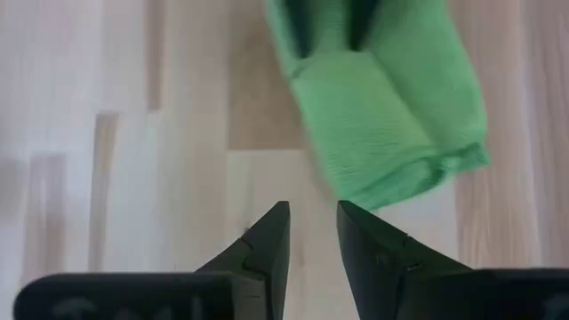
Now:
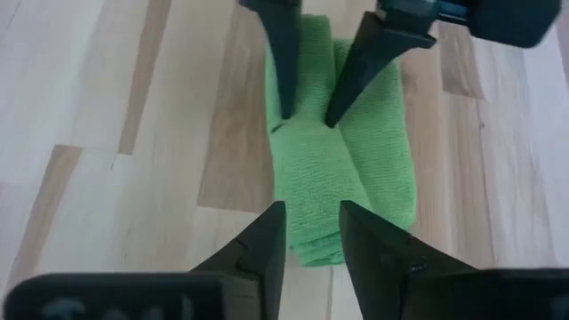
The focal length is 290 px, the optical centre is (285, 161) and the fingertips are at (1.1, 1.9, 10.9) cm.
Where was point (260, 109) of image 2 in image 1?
[274, 50]
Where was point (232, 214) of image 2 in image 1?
[264, 154]
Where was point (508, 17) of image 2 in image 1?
out of view
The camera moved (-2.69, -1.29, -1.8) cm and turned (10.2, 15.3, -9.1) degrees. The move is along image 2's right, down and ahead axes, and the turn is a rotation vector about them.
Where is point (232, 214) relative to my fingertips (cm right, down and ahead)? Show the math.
Match in image 1: (264, 154)
Lens distortion: small
With the camera's turn undone = (264, 154) rotated by (-10.2, -15.3, 9.1) degrees = (179, 197)
Parallax in x = 179 - 232 = -53 px
Pixels from centre = 179 - 285 = -106 px
Depth = (focal length * move right - pixels from centre * move ahead) / parallax = (290 * (-2.69) - (-106) * (-1.8)) / (-53) = (-780.1 - 190.8) / (-53) = -970.9 / (-53) = 18.3 cm
Right of the camera = (x - centre x) * depth / focal length = (232 - 285) * 18.3 / 290 = -3.3 cm
Down from the camera = (y - centre y) * depth / focal length = (214 - 161) * 18.3 / 290 = 3.3 cm
Offset = (right, down, depth) - fingertips = (-3.3, 3.3, 18.3) - (1.1, 1.9, 10.9) = (-4.4, 1.4, 7.4) cm
Between the fingers? no
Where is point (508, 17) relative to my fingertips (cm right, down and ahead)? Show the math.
Match in image 1: out of view, so can't triangulate
Estimated depth ~ 13.9 cm
Right of the camera ~ 10.9 cm
Down from the camera ~ -7.0 cm
Offset = (right, down, depth) - fingertips = (10.9, -7.0, 13.9) - (1.1, 1.9, 10.9) = (9.8, -8.9, 3.0) cm
Between the fingers? no
